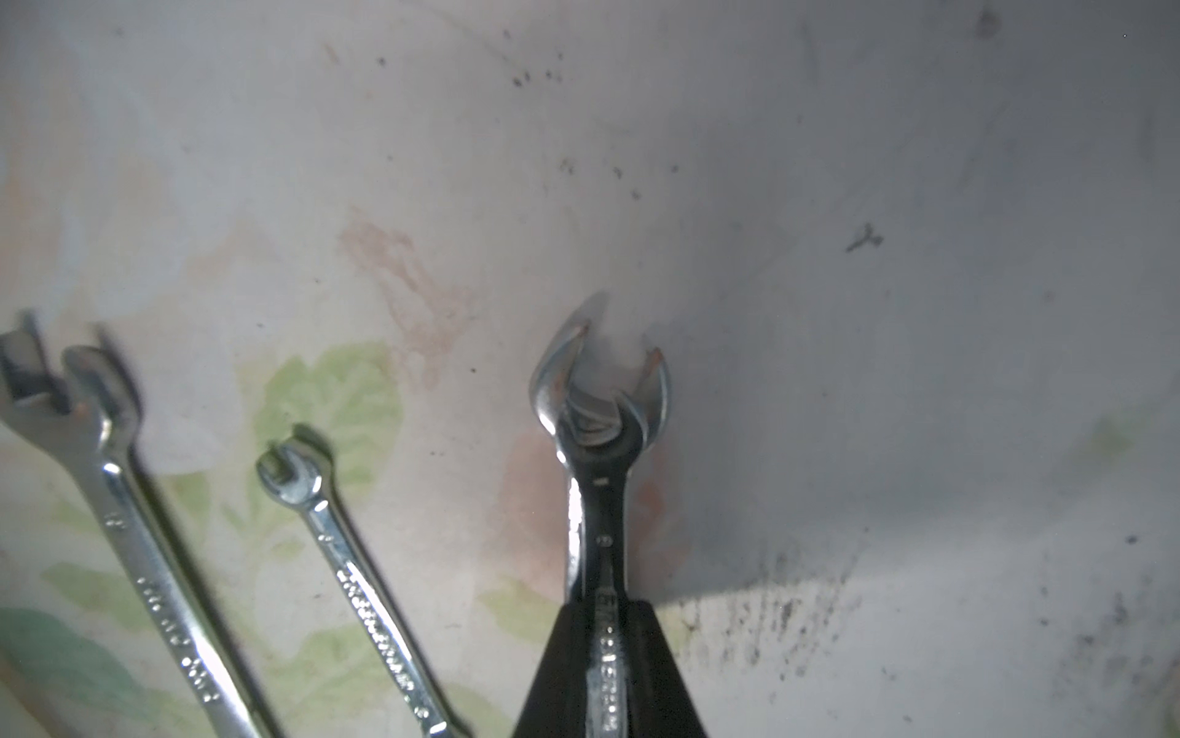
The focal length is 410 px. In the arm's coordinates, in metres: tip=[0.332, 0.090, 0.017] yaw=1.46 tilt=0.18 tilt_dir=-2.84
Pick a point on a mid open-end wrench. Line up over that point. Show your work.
Mid open-end wrench: at (297, 467)
Spot straight below the gripper: (596, 615)
Error right in the picture ~ -0.066 m
Error up in the picture ~ 0.032 m
Picture right, in the arm's axes = (cos(yaw), sin(yaw)) = (cos(1.46), sin(1.46)) = (0.111, 0.994)
Picture up, in the arm's axes = (-sin(yaw), cos(yaw)) = (-0.994, 0.111)
Move = error right * picture right + error up * picture up = -0.066 * (0.111, 0.994) + 0.032 * (-0.994, 0.111) = (-0.039, -0.062) m
Target = tip + move = (0.332, 0.090) + (-0.039, -0.062) = (0.293, 0.028) m
Length of the move = sqrt((-0.039)**2 + (-0.062)**2) = 0.073 m
Lined up before moving (within 0.02 m)? 0.073 >= 0.02, so no
